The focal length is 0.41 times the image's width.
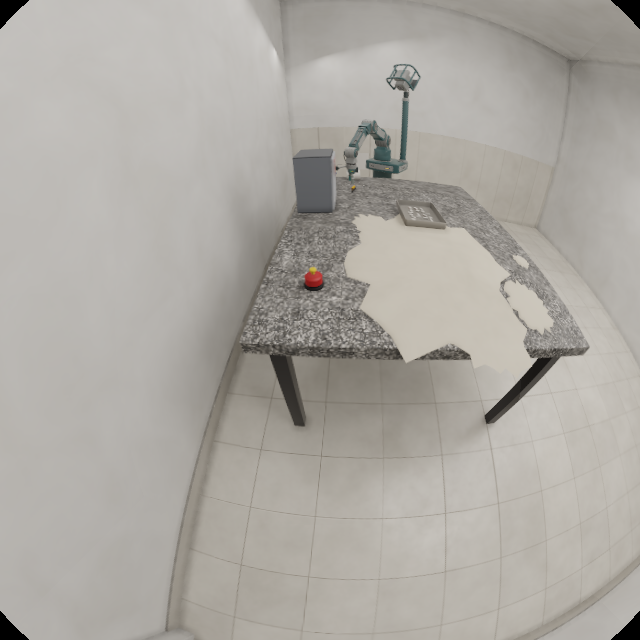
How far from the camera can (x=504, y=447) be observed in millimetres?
1034

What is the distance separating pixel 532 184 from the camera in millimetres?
2436

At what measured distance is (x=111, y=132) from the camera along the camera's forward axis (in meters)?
0.44

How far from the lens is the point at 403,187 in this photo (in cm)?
156.7

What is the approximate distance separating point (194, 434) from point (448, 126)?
371.0 centimetres

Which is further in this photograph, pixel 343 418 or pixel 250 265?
pixel 250 265

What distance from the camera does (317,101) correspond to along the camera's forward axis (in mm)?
2224

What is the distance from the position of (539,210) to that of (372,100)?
112.66 inches

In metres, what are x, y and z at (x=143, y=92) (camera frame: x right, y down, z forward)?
(-0.597, -0.769, 0.490)

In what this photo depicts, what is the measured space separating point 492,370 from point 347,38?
3444mm

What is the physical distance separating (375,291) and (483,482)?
110.1 cm

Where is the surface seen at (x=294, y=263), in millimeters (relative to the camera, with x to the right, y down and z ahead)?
(-93, -207, 937)

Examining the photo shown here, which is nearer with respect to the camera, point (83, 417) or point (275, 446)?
point (83, 417)

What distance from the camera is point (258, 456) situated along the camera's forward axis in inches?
44.70

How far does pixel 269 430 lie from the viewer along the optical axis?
123.4 centimetres

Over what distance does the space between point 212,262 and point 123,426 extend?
873 millimetres

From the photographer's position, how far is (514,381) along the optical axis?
51.18 inches

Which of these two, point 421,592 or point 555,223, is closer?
point 421,592

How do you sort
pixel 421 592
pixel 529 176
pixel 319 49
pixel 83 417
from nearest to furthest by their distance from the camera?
pixel 83 417 → pixel 421 592 → pixel 319 49 → pixel 529 176

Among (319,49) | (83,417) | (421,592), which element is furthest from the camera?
(319,49)

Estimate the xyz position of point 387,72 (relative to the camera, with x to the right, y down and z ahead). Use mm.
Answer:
(740, -2715, 1871)

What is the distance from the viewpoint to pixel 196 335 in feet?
3.60

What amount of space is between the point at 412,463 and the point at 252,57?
9.118ft
